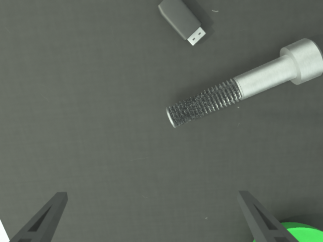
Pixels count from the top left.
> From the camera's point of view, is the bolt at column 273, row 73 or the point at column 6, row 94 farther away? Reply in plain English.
Between the point at column 6, row 94 and the bolt at column 273, row 73, the greater distance from the camera belongs to the point at column 6, row 94.
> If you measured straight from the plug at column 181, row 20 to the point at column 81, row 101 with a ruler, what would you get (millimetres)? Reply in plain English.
distance from the plug at column 181, row 20 to the point at column 81, row 101 is roughly 111 mm
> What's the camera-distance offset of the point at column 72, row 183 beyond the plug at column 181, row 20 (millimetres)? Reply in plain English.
Compared with the plug at column 181, row 20, the point at column 72, row 183 is farther from the lens by 72 mm.
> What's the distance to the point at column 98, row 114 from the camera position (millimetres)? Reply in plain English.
In camera coordinates, the point at column 98, row 114 has a depth of 228 mm.
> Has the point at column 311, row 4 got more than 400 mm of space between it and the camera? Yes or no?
no
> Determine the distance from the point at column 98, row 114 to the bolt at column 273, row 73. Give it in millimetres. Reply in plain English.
The Euclidean distance from the point at column 98, row 114 to the bolt at column 273, row 73 measures 150 mm.
